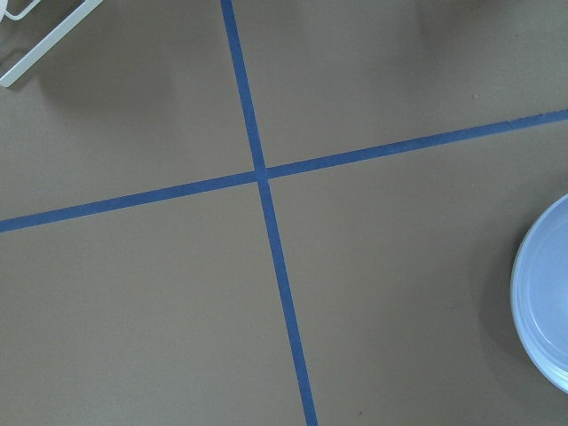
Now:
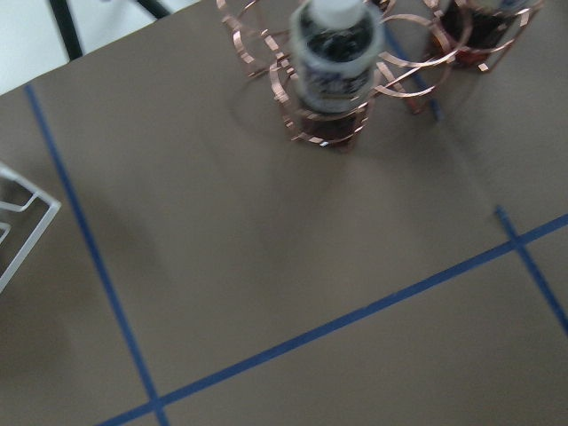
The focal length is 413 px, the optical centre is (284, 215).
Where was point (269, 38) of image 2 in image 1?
out of view
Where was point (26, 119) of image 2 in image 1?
out of view
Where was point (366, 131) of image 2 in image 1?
out of view
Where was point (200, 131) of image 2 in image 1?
out of view
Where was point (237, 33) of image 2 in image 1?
out of view
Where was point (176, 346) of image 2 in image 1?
[296, 118]
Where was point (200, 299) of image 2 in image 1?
[332, 72]
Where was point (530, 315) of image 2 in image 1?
out of view
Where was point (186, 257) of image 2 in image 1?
[325, 22]
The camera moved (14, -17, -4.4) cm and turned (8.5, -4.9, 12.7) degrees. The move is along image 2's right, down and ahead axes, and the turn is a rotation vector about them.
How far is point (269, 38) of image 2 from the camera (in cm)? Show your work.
Same point in image 1: out of view, so can't triangulate
Estimated depth: about 46.1 cm
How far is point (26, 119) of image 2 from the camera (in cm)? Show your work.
Same point in image 1: out of view, so can't triangulate
Estimated depth: about 47.4 cm
